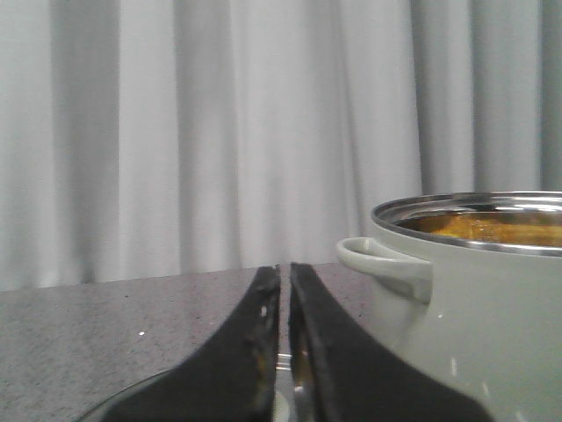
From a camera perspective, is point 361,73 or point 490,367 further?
point 361,73

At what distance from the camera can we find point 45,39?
0.608 m

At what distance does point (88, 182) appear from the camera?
2.178 ft

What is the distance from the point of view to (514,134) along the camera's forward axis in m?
0.775

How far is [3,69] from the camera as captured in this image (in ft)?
2.020

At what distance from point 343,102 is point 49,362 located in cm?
53.9

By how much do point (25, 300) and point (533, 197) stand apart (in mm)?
633

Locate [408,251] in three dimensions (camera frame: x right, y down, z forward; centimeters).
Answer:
(8.0, 3.7, 27.2)

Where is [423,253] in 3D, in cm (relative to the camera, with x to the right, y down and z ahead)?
(8.5, 3.6, 26.0)

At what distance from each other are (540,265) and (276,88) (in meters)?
0.525

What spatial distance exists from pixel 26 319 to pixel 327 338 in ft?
1.869

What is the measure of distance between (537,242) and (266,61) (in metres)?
0.453

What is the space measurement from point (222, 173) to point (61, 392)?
15.63 inches

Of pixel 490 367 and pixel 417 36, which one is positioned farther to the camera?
pixel 417 36

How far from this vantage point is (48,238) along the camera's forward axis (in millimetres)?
653

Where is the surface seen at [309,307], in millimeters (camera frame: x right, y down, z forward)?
(6, 23, 88)

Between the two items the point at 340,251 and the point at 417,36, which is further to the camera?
the point at 417,36

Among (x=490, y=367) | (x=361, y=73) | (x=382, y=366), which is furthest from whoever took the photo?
(x=361, y=73)

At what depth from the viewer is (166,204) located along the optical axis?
2.194 ft

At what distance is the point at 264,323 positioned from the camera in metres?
0.081

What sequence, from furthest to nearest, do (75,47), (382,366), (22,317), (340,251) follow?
(75,47) → (22,317) → (340,251) → (382,366)

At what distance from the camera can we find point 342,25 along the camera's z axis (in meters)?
0.710

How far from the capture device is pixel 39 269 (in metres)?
0.660
